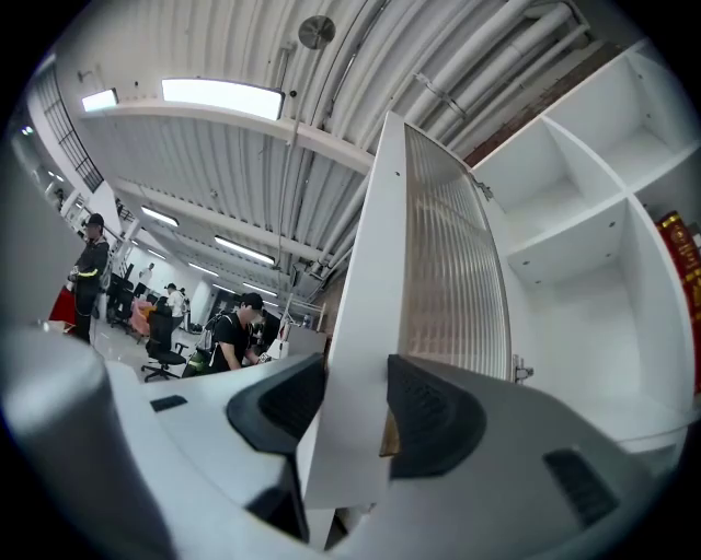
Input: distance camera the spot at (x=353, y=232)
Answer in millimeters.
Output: 1773
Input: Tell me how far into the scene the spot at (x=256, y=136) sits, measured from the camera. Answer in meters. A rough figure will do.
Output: 1.23
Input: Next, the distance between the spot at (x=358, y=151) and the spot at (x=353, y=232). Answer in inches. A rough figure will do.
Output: 32
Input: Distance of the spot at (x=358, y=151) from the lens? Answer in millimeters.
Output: 1237
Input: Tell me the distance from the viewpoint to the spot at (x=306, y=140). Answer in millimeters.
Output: 1091
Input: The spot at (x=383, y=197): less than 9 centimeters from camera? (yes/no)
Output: No
